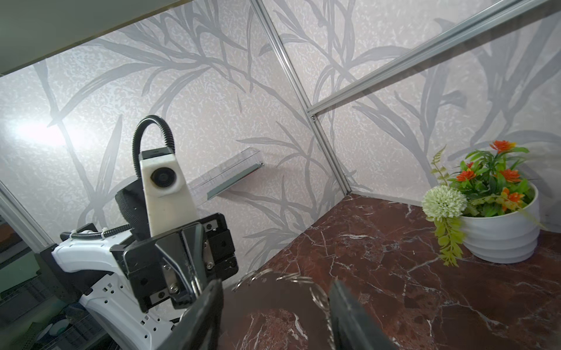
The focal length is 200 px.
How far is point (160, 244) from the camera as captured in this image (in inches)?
7.23

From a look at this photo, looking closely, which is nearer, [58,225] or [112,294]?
[112,294]

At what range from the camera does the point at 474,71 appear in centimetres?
38.2

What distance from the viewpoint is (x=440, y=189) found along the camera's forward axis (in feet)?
1.190

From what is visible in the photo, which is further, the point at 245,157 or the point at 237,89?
the point at 237,89

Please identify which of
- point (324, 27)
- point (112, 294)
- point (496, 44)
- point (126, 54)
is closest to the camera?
point (496, 44)

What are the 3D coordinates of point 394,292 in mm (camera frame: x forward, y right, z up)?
(425, 261, -235)

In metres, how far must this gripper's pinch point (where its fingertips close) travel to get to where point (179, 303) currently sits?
0.132

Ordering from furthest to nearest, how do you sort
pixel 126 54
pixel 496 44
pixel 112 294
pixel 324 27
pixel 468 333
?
pixel 126 54, pixel 324 27, pixel 112 294, pixel 496 44, pixel 468 333

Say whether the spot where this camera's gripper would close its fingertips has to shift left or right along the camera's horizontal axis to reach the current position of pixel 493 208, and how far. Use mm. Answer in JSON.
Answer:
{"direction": "right", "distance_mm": 373}

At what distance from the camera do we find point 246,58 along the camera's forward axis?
31.37 inches

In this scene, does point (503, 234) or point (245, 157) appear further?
point (245, 157)

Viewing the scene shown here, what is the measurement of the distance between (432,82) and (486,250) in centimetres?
34.0

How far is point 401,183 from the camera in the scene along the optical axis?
67.0cm

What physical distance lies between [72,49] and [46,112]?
0.665ft

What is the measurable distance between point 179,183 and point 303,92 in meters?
0.776

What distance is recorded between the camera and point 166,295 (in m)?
0.203

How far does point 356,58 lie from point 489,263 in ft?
1.783

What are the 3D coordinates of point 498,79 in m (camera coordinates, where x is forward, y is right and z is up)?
(0.361, 0.411, 0.167)

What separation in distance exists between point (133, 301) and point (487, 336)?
2.142 ft

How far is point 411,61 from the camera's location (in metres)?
0.437

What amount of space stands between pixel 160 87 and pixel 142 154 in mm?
654

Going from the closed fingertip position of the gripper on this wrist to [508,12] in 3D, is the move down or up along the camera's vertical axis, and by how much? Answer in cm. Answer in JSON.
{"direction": "up", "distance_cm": 27.7}

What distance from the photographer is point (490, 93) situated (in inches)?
14.90

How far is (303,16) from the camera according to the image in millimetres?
653

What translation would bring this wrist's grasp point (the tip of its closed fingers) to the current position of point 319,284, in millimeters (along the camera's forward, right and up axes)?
(458, 131, -232)

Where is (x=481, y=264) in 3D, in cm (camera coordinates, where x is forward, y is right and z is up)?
(38.3, 40.5, -16.0)
